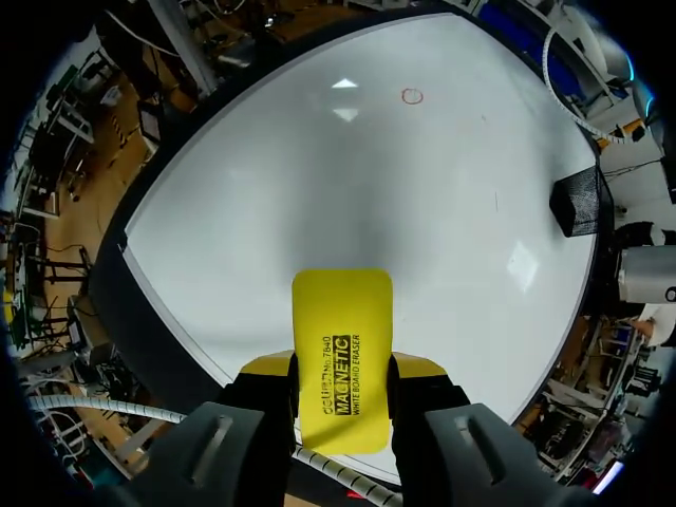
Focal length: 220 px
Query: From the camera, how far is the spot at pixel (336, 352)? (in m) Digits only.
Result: 0.091
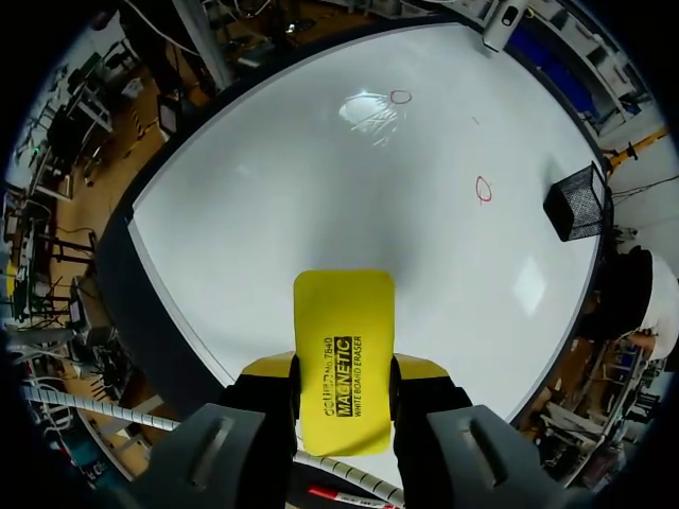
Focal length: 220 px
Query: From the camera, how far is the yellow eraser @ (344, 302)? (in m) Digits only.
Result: 0.097
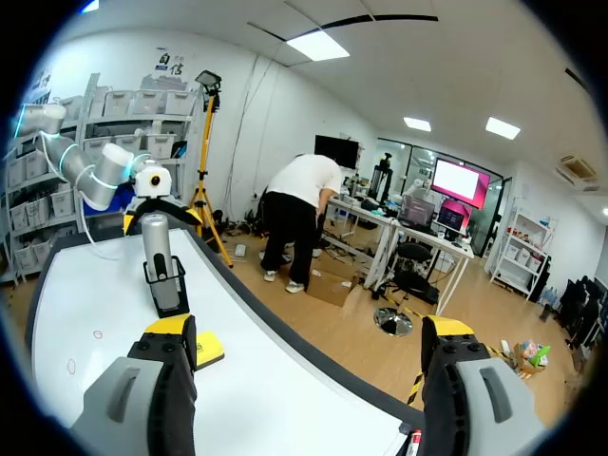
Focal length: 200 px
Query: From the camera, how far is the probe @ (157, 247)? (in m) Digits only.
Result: 0.264
